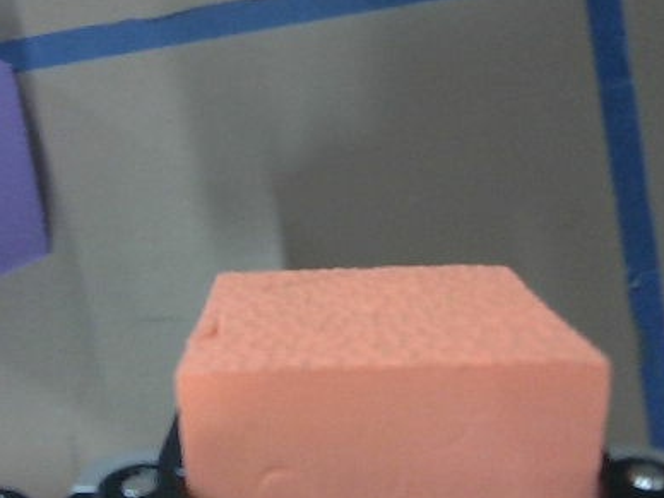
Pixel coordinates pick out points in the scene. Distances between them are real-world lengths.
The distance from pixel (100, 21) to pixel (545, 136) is 13 cm.
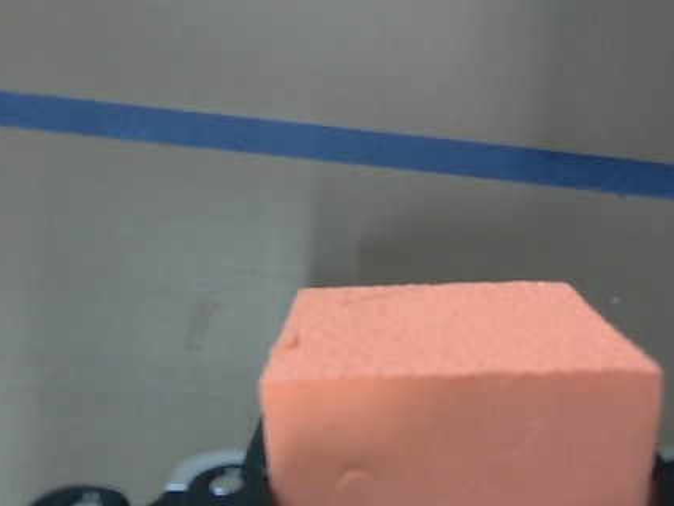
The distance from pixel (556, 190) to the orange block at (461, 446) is 11 cm.
